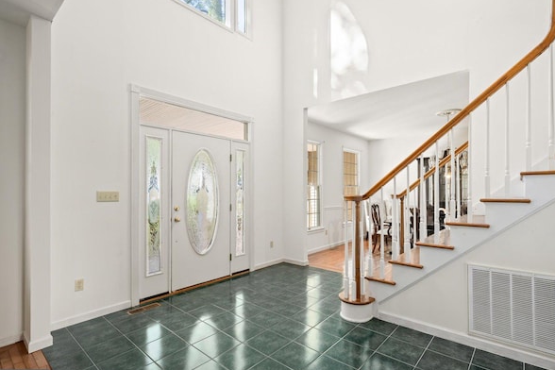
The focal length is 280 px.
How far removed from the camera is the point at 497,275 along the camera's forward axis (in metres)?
2.13

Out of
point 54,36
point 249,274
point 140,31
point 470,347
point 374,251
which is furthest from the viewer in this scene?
point 374,251

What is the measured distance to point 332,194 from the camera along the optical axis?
675 centimetres

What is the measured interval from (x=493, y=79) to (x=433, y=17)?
1.13 metres

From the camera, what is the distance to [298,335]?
97.8 inches

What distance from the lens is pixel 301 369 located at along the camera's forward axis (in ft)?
6.58

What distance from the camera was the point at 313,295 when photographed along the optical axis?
3.43 metres

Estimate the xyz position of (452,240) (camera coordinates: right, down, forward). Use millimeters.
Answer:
(1512, 478, 2355)

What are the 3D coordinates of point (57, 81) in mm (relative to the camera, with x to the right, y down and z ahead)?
(-2111, -989, 2770)

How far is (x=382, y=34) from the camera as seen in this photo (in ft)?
13.0

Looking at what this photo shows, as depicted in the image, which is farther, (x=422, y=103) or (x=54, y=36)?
(x=422, y=103)

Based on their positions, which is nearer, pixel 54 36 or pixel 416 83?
pixel 54 36

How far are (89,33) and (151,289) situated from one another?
2882 mm

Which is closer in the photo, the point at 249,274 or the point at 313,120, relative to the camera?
the point at 249,274

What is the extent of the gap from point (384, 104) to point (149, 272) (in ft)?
14.3

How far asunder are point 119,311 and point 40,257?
3.48 ft

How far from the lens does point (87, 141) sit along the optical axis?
2.93 metres

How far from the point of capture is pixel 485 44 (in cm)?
318

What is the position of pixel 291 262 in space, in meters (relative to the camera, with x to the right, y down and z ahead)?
(0.25, 1.40, 4.99)

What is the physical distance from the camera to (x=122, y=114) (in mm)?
3184

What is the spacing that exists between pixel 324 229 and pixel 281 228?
1592 mm

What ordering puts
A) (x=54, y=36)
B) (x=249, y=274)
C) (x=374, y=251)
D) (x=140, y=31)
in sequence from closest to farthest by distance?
(x=54, y=36)
(x=140, y=31)
(x=249, y=274)
(x=374, y=251)

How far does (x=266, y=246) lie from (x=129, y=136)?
2712 mm
